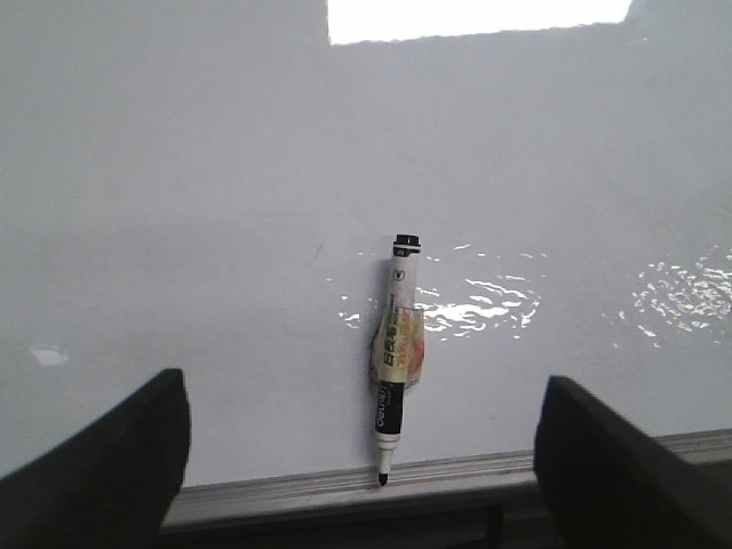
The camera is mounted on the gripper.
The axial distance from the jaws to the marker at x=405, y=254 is eighteen centimetres.
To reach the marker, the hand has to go right.
